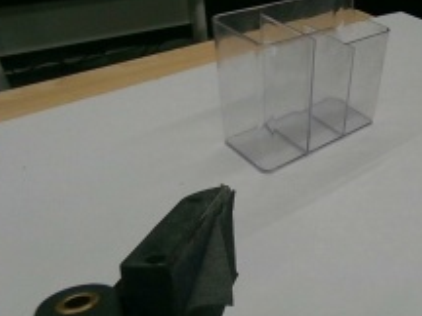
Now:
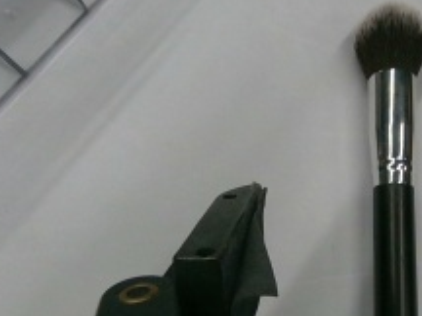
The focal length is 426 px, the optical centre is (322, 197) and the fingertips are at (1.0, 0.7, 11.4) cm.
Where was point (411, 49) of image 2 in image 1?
out of view
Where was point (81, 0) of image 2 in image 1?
[343, 129]
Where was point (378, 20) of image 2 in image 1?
out of view
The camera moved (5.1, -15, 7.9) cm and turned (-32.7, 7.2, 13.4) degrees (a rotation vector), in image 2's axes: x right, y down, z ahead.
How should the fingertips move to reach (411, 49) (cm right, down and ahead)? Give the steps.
In image 1: out of view, so can't triangulate
Estimated depth ≈ 17.9 cm
Right of the camera = (x - centre x) × depth / focal length = (411 - 322) × 17.9 / 426 = 3.7 cm
Down from the camera = (y - centre y) × depth / focal length = (49 - 197) × 17.9 / 426 = -6.2 cm
From the fingertips = (right, down, depth) - fingertips = (3.7, -6.2, 17.9) - (1.0, 0.7, 11.4) = (2.7, -6.9, 6.5) cm
If I closed now, would that point be between the fingertips? no
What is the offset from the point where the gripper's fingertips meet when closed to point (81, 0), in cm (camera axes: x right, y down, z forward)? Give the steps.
In image 1: (343, 129)
Lens distortion: small
Corrected for the turn = (343, 129) rotated by (32.7, -7.2, -13.4) degrees = (229, -179)
Shift in y = -179 - 0 = -179 px
Pixels from centre = -179 - 197 = -376 px
Depth = (focal length × move down - pixels from centre × move ahead) / shift = (426 × (-15) - (-376) × 7.9) / (-179) = (-6390 - (-2970.4)) / (-179) = -3419.6 / (-179) = 19.1 cm
Right of the camera ≈ -11.0 cm
Down from the camera ≈ -9.0 cm
From the fingertips = (right, down, depth) - fingertips = (-11.0, -9.0, 19.1) - (1.0, 0.7, 11.4) = (-12.0, -9.7, 7.7) cm
If I closed now, would that point be between the fingertips? no
